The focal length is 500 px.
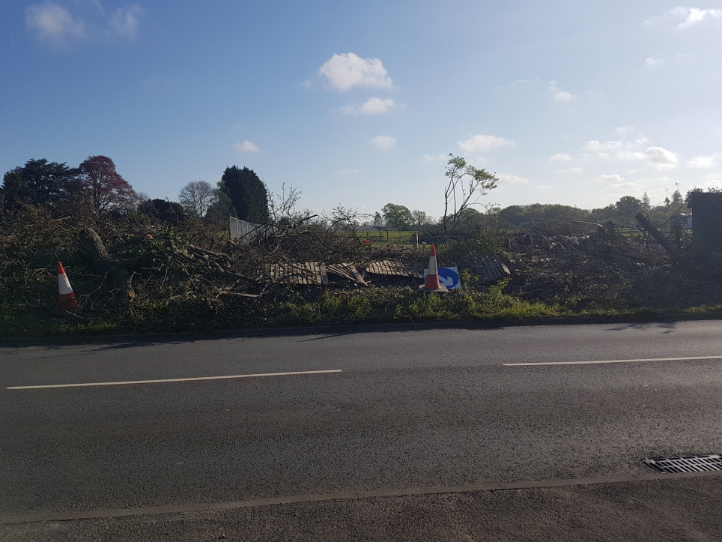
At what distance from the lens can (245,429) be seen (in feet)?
16.3

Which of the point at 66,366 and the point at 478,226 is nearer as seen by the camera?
the point at 66,366

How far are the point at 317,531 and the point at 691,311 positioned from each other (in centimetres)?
1154

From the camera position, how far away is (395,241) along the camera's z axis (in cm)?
1802

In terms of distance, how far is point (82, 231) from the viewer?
42.6 feet

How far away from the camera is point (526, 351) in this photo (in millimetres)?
8173

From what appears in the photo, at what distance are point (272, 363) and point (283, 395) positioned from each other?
1638 mm

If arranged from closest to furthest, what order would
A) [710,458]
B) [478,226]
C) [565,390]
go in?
[710,458]
[565,390]
[478,226]

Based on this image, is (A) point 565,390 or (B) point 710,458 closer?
(B) point 710,458

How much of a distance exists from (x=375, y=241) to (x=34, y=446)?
13.8 m

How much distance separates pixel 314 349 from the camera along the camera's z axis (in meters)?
8.62

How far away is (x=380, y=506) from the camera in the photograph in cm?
349

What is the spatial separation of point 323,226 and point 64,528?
40.9 ft

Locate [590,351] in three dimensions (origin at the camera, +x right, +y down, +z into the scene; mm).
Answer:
(3698, 1304, 8089)

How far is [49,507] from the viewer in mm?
3602

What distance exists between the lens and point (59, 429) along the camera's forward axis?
200 inches

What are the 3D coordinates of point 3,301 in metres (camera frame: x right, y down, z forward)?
(-8.05, 0.69, 11.27)

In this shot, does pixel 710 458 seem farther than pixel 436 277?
No

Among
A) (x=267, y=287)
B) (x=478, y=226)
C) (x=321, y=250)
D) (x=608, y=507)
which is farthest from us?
(x=478, y=226)

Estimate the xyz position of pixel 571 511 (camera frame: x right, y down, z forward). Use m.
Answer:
(1.43, 1.63, 3.40)

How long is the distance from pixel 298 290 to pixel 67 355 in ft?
17.2

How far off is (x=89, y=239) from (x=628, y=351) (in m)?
12.1

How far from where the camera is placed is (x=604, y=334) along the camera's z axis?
31.5 feet
